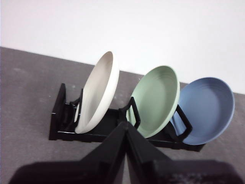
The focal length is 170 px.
Of the blue plate at column 206, row 109 and the rack at column 60, row 122, which is a longer way from the camera?
=> The blue plate
depth from camera for pixel column 40, row 69
=> 24.2 inches
Which is farther away in this picture, the cream plate at column 97, row 94 or pixel column 36, row 38?
=> Pixel column 36, row 38
Would you say pixel column 73, row 158 or pixel column 210, row 79 is farther from the camera?
=> Pixel column 210, row 79
Please identify which of pixel column 4, row 55 and pixel column 212, row 36 is nearest the camera.
=> Pixel column 4, row 55
Judge whether pixel column 203, row 24 lies more than 20 inches away from the camera.
=> Yes
need distance the cream plate at column 97, row 94 to the rack at column 60, row 122
=> 4.3 inches
